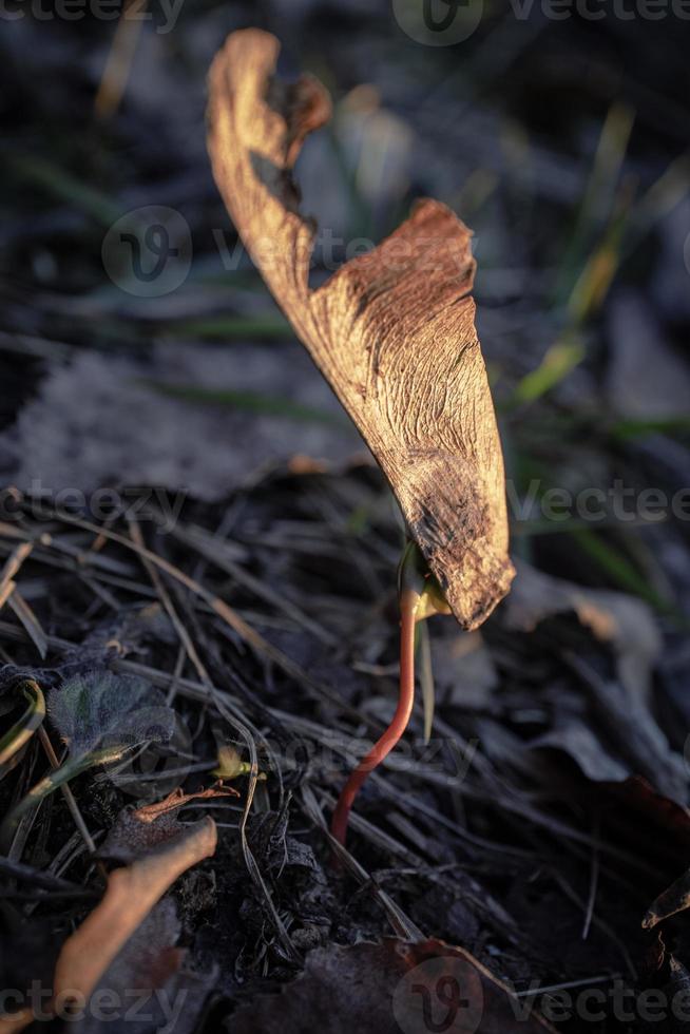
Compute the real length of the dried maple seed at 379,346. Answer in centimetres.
3.8 cm
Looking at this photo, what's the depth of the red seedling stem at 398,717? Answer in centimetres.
7.0 cm
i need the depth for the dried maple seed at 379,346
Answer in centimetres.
6.8 cm
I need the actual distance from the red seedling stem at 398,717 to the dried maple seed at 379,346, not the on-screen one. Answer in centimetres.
2.3 cm
